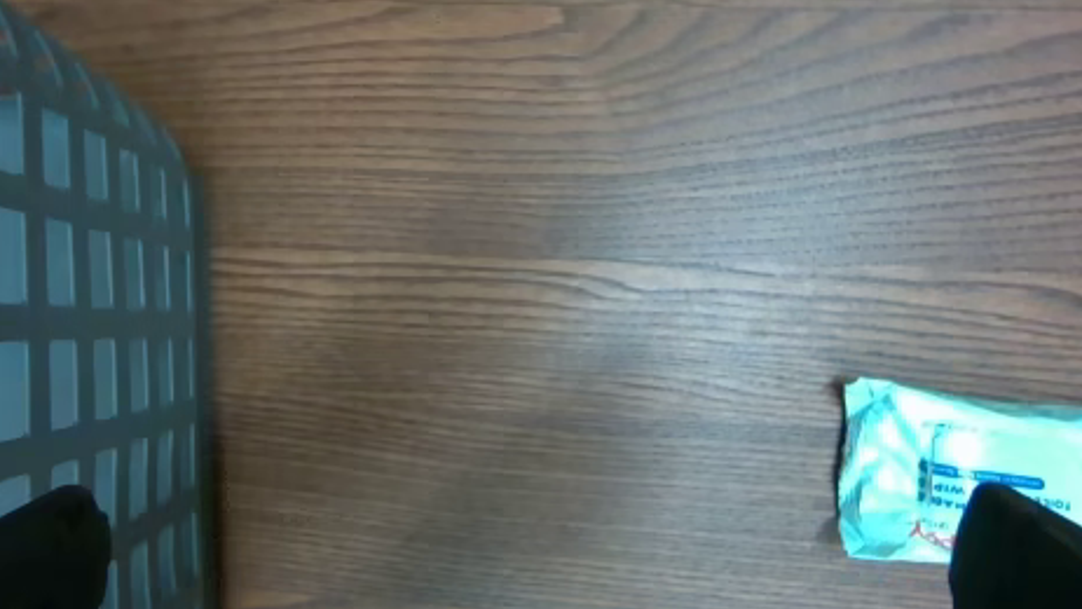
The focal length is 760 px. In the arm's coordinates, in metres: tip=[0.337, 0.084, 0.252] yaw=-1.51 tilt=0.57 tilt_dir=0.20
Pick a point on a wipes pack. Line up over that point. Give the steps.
Wipes pack: at (937, 443)
Where the gripper would land: (554, 396)
Gap right in the picture: about 0.159 m
Gap up in the picture: about -0.016 m
Picture right, in the arm's axes = (cos(yaw), sin(yaw)) = (cos(-1.51), sin(-1.51)) = (0.061, -0.998)
Picture up, in the arm's axes = (-sin(yaw), cos(yaw)) = (0.998, 0.061)
Move = gap right * picture right + gap up * picture up = 0.159 * (0.061, -0.998) + (-0.016) * (0.998, 0.061) = (-0.006, -0.160) m
Goal = tip + move = (0.337, 0.084) + (-0.006, -0.160) = (0.331, -0.076) m
Distance to move = sqrt((-0.006)^2 + (-0.160)^2) = 0.160 m
Lined up already (within 0.02 m)? 0.160 >= 0.02, so no
